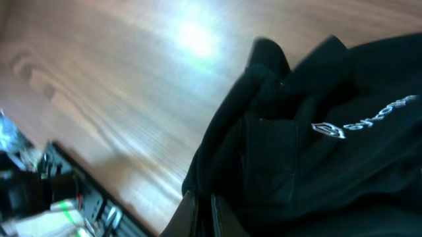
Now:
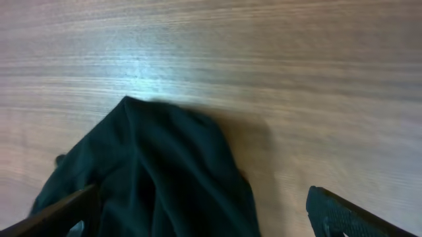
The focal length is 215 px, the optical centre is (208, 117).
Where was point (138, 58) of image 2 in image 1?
out of view
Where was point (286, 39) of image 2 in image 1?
out of view
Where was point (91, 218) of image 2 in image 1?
on the gripper
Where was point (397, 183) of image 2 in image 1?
out of view
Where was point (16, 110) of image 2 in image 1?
out of view
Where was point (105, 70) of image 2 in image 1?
out of view
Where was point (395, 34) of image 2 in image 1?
out of view
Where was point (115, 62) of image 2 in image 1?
out of view
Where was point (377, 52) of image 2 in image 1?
out of view
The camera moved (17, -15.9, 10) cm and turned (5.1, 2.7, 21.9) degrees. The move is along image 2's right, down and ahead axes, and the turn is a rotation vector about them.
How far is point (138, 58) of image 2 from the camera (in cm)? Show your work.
Match in image 1: out of view, so can't triangulate
Depth ≈ 22.3 cm
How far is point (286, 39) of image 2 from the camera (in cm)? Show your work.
Match in image 1: out of view, so can't triangulate
Depth ≈ 17.1 cm
